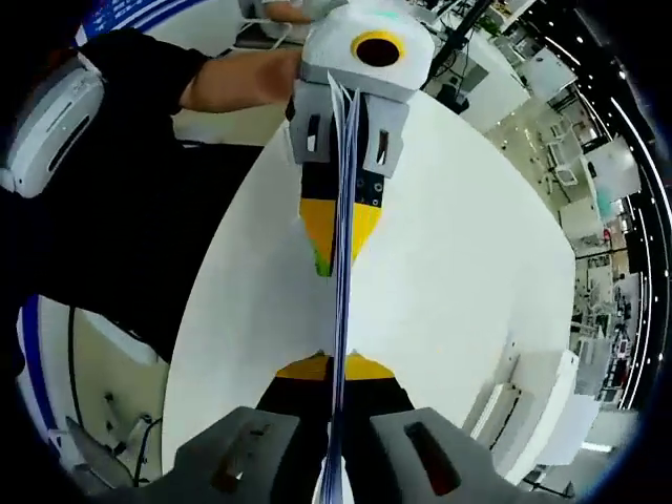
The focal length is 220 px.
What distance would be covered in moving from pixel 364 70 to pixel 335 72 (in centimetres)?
1.8

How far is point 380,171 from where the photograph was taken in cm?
13.4

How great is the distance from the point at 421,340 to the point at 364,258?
15.1 cm

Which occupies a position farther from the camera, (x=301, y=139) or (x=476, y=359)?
(x=476, y=359)

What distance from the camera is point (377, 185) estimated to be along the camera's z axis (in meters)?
0.137

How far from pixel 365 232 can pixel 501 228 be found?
0.418 meters

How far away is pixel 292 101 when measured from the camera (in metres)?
0.121

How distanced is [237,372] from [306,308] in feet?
0.402

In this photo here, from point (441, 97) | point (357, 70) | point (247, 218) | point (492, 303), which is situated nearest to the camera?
point (357, 70)

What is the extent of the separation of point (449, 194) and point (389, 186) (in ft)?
0.420

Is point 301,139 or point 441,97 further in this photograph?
point 441,97

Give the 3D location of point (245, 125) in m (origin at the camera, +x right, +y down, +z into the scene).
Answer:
(-0.471, -0.684, 0.948)

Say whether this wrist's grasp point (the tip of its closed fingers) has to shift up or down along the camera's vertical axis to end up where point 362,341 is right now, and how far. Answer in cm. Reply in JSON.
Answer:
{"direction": "down", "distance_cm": 5.7}

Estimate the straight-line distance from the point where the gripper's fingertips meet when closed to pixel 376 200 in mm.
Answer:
93

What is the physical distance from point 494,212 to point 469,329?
0.251 metres

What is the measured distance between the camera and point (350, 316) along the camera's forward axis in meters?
0.273

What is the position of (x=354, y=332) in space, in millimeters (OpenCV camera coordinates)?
(25, 98, 271)

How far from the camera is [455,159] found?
0.370 m

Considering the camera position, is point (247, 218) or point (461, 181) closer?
point (247, 218)

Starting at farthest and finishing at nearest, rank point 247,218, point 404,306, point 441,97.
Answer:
point 441,97, point 404,306, point 247,218

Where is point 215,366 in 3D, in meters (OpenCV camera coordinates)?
(-0.149, 0.139, 0.222)

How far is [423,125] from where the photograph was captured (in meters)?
0.364

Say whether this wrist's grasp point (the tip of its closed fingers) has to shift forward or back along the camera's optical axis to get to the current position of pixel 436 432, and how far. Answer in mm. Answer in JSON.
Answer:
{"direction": "back", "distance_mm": 83}

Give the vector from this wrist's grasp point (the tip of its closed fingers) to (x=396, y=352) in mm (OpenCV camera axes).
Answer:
(75, 80, 153)

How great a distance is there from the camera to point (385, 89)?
4.38 inches

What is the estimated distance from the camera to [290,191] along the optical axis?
0.916 feet

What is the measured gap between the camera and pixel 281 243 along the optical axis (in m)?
0.267
